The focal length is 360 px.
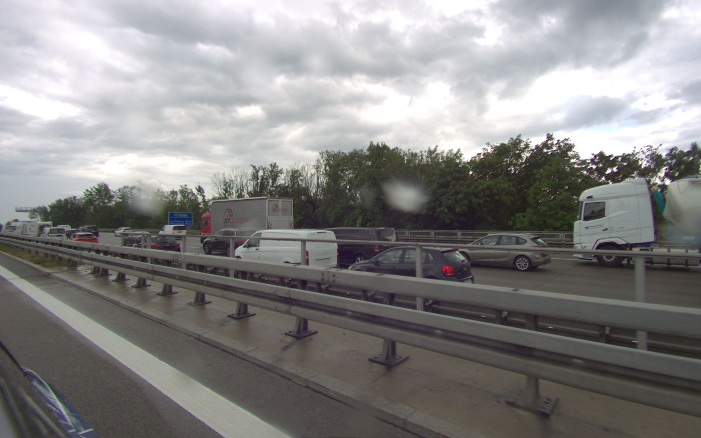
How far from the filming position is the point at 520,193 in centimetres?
3660

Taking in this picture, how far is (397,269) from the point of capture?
32.7 feet

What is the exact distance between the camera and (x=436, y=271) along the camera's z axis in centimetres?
936

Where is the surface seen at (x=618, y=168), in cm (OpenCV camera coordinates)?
(2750, -479, 3665)

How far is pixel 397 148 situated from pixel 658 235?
126 feet

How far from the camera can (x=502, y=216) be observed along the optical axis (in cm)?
3527

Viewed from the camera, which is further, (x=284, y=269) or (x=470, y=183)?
(x=470, y=183)

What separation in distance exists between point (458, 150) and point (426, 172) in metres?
6.74

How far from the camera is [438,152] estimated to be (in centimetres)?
4538

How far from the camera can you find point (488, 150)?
4129 cm

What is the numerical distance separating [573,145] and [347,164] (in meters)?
38.6

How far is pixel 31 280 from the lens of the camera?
9.46 meters

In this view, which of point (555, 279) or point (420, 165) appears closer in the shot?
point (555, 279)

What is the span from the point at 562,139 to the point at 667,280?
27.8m

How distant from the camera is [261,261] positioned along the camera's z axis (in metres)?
14.4

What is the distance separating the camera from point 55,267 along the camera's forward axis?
11775 millimetres

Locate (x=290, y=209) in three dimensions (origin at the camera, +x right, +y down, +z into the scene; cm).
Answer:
(-421, -59, 2781)

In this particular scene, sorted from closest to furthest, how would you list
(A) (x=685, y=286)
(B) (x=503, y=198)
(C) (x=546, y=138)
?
1. (A) (x=685, y=286)
2. (B) (x=503, y=198)
3. (C) (x=546, y=138)

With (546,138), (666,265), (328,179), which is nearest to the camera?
(666,265)

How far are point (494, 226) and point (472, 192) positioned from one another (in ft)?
12.7

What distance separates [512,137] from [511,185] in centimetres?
682

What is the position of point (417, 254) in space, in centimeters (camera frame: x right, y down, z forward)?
(101, 49, 505)

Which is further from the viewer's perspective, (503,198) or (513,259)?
(503,198)
